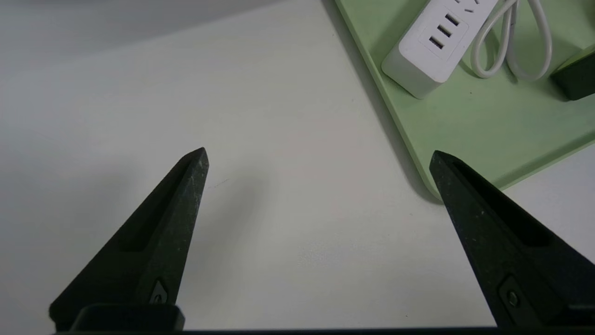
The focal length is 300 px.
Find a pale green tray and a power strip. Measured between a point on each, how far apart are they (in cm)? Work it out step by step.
Pale green tray: at (503, 122), depth ≈ 27.0 cm
Power strip: at (422, 59), depth ≈ 23.3 cm
Gap across the image ≈ 9.9 cm
Depth gap = 27.0 - 23.3 = 3.7 cm
Straight-line distance = √(gap across the image² + depth gap²) = √(9.9² + 3.7²) = 10.6 cm
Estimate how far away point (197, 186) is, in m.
0.11
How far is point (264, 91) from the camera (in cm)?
24.2
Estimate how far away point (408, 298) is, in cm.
22.6
